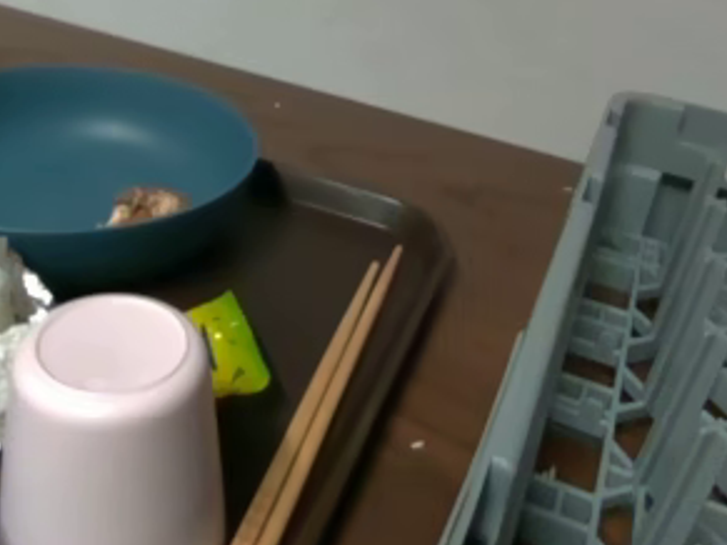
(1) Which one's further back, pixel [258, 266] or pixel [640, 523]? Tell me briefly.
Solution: Pixel [258, 266], by depth.
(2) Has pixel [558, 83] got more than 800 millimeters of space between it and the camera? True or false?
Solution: False
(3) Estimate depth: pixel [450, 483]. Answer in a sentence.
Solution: I'd estimate 322 millimeters.
